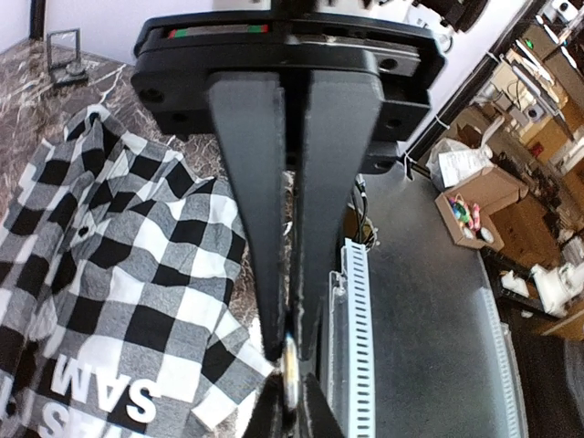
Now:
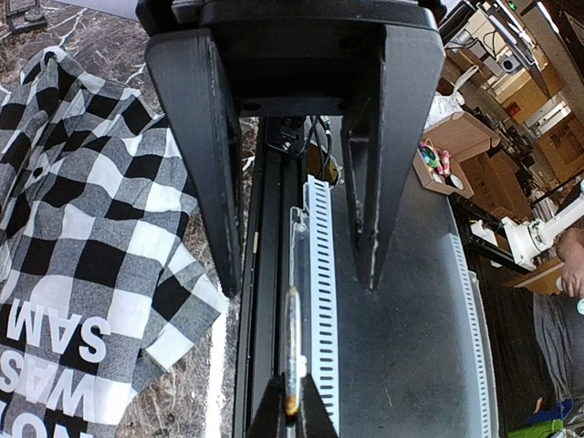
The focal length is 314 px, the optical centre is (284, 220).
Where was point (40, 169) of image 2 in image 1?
[86, 228]
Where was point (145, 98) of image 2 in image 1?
[187, 160]
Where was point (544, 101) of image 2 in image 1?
[566, 140]
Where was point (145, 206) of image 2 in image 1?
[191, 272]
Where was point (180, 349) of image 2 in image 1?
[224, 411]
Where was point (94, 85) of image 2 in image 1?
[136, 145]
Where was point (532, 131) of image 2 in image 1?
[557, 170]
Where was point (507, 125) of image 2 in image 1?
[533, 167]
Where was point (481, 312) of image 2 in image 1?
[513, 364]
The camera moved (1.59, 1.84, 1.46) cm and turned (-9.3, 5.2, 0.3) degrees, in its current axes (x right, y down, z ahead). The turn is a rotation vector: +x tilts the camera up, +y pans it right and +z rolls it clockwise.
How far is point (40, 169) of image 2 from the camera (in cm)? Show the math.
In image 1: (86, 228)
Lens distortion: too large to triangulate
Depth ≈ 26.7 cm
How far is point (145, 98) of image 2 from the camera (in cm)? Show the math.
In image 1: (187, 160)
Lens distortion: too large to triangulate
Depth ≈ 40.3 cm
